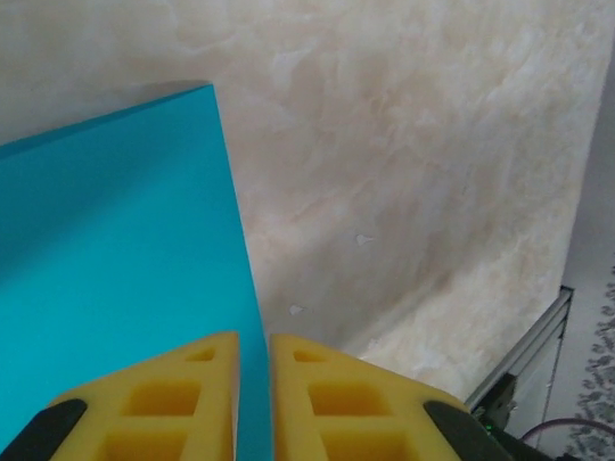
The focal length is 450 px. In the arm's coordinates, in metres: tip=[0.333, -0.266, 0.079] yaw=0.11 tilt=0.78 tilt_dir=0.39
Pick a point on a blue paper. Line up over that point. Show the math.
Blue paper: pixel (65, 255)
Going straight down, the gripper lands at: (128, 274)
Error right in the image ≈ -0.018 m
Error up in the image ≈ 0.011 m
Image right, in the arm's axes = (cos(yaw), sin(yaw)) = (cos(0.11), sin(0.11)) = (0.994, 0.110)
Image up, in the arm's axes = (-sin(yaw), cos(yaw)) = (-0.110, 0.994)
Move = error right * image right + error up * image up = -0.018 * (0.994, 0.110) + 0.011 * (-0.110, 0.994) = (-0.019, 0.009) m
New position = tip + move = (0.333, -0.266) + (-0.019, 0.009) = (0.314, -0.257) m
Length of the move = sqrt((-0.019)^2 + 0.009^2) = 0.021 m
Lined up before the move (within 0.02 m)? 0.021 >= 0.02, so no
